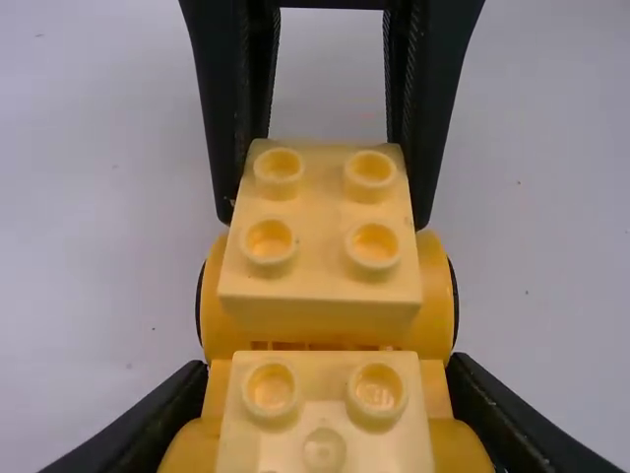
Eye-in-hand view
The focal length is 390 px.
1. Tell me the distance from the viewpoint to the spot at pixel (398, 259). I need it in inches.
2.5
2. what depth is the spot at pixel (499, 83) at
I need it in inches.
7.7
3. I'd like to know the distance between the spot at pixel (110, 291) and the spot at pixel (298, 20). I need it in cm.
20.9
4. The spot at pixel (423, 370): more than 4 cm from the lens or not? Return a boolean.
True
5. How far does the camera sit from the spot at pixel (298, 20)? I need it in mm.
247
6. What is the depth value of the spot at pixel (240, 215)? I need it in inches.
2.7
